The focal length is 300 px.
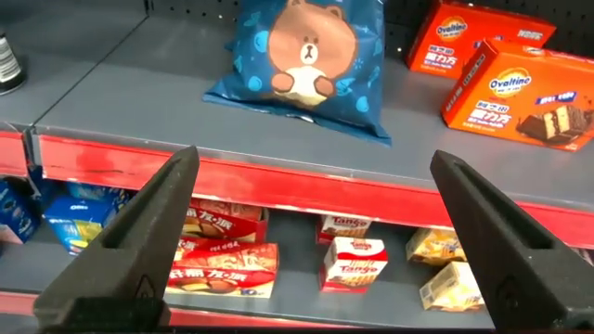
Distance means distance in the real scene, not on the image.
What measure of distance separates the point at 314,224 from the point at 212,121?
0.44m

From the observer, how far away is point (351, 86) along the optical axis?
0.889 feet

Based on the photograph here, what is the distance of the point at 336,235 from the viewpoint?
0.63 meters

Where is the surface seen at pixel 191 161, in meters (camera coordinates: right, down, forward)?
(-0.039, -0.002, 0.113)

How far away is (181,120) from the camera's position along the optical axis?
0.29 m

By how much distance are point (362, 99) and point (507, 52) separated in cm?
15.2

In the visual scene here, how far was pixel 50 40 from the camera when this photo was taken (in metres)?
0.34

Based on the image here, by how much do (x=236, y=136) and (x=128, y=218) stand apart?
0.21 m

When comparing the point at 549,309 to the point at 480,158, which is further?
the point at 480,158

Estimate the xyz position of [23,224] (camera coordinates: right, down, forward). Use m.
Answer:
(-0.497, 0.106, 0.547)

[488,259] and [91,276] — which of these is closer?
[91,276]

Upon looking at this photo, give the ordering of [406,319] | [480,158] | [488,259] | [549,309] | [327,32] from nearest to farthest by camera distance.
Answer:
[549,309]
[488,259]
[327,32]
[480,158]
[406,319]

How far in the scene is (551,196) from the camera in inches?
12.03

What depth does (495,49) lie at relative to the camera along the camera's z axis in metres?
0.30

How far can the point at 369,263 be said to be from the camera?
1.721 feet

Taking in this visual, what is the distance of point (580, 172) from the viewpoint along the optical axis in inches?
13.46

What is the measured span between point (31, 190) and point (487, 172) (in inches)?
29.09

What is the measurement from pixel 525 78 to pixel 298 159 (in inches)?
9.77

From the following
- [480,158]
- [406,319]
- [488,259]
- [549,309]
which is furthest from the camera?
[406,319]

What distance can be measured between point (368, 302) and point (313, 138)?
1.405ft

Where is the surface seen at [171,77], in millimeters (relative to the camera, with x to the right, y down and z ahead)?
(-139, -99, 334)

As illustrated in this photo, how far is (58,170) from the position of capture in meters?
0.27

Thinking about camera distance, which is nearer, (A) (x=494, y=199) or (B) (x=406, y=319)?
(A) (x=494, y=199)
